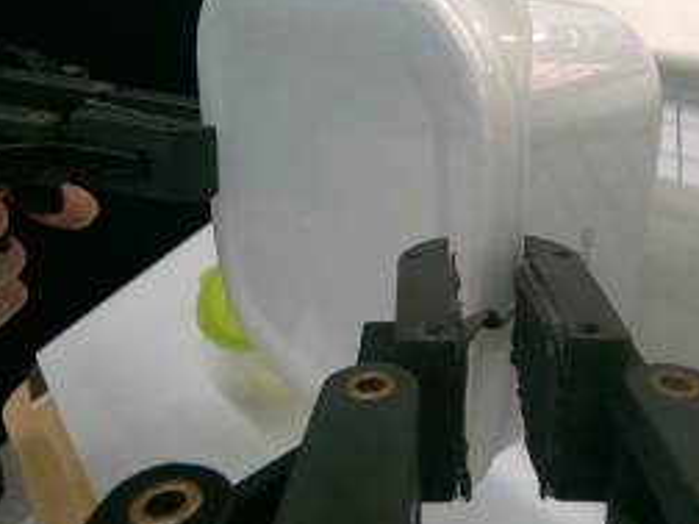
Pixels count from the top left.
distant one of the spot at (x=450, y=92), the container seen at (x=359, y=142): the container seen at (x=359, y=142)
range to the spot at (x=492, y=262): 10.0cm
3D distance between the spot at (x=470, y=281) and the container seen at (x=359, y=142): 5.2cm
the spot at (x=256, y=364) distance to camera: 42.3cm
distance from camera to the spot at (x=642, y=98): 13.0cm
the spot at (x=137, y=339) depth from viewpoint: 49.6cm
